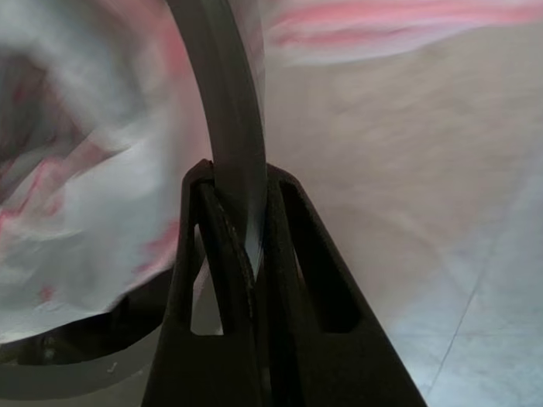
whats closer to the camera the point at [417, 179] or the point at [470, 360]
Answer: the point at [417, 179]
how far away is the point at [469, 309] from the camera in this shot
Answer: 0.744 meters
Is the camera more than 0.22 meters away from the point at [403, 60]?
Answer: yes
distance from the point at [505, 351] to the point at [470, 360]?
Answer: 0.054 meters
